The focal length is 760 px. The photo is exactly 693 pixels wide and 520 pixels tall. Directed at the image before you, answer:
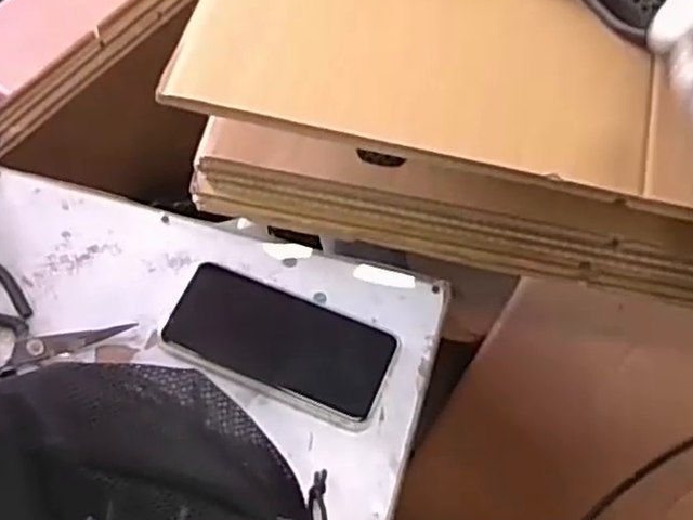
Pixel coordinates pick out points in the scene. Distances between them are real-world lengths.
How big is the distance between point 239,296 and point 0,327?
182mm

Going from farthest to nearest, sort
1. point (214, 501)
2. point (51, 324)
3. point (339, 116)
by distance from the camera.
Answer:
point (51, 324), point (339, 116), point (214, 501)

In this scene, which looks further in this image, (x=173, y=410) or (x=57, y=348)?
(x=57, y=348)

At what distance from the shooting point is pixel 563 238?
559 mm

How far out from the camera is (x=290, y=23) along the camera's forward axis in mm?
526

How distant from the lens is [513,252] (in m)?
0.576

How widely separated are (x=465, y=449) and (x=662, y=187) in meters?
0.692

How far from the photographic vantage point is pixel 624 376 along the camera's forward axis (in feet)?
3.095

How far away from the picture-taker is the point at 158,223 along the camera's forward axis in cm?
59.8

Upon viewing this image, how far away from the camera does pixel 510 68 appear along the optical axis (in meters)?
0.511

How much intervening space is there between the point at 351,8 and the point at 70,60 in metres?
0.454

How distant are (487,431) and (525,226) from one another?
1.895 feet

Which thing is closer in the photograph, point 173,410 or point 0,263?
point 173,410

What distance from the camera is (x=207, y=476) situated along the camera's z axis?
0.429 metres

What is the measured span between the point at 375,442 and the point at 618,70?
0.930 ft

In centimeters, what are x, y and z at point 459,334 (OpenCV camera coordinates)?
(14.5, 10.1, 104.6)

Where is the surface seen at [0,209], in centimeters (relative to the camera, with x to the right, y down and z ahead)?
(-28.7, -4.2, 60.1)

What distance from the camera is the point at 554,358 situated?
970 millimetres

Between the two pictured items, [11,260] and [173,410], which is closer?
[173,410]

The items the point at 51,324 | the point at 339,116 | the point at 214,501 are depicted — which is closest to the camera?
the point at 214,501

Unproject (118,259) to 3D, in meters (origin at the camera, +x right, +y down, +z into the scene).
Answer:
(-0.180, 0.000, 0.582)

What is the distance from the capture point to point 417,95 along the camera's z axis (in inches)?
19.82

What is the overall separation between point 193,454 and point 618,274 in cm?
32.0
